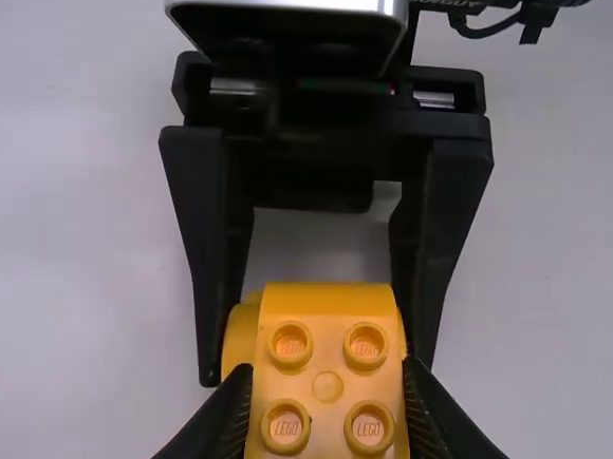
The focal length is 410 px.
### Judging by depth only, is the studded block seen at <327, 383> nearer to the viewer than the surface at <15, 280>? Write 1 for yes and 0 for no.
1

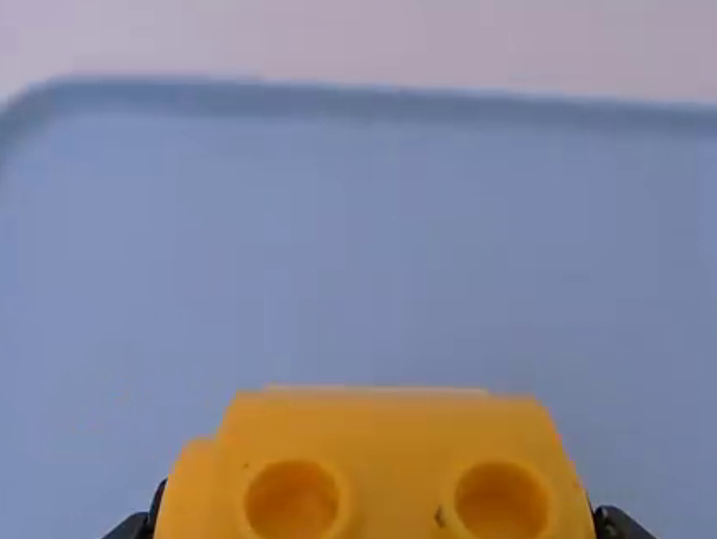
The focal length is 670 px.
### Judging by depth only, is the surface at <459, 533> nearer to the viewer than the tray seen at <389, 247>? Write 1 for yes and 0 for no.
1

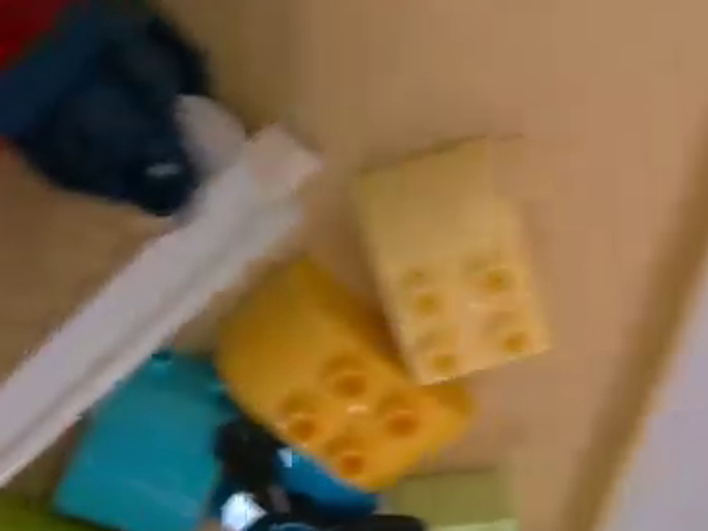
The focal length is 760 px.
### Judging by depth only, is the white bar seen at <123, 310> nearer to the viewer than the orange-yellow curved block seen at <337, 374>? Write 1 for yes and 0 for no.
1

